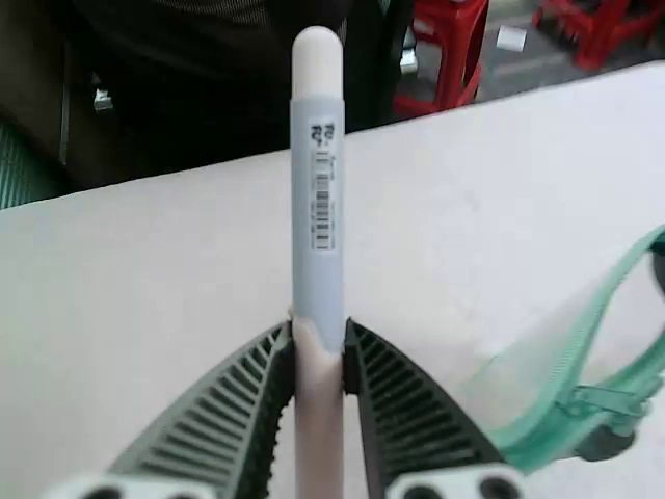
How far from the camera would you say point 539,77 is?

approx. 68.8 in

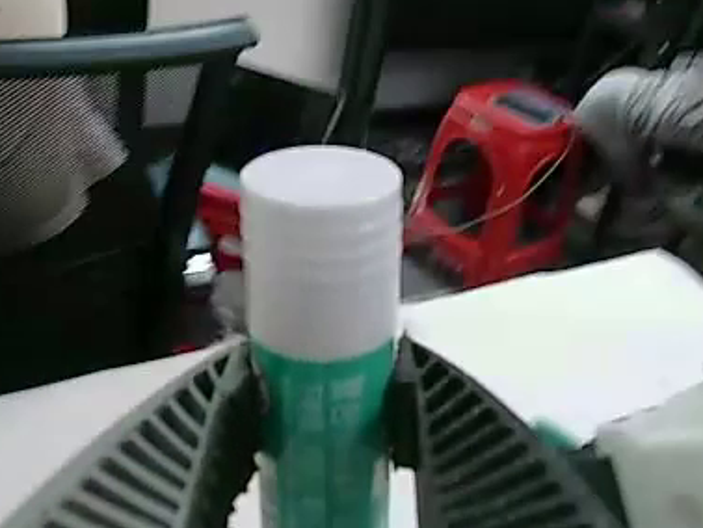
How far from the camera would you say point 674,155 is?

approx. 80.2 in

